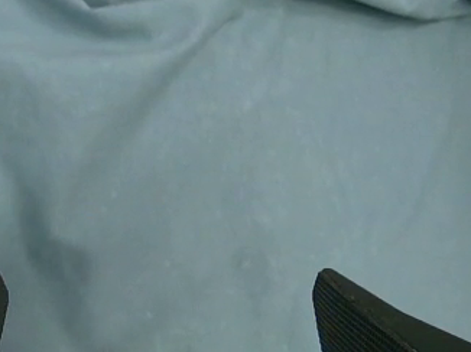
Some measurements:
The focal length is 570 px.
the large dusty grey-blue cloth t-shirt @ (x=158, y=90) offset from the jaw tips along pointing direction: 0.12 m
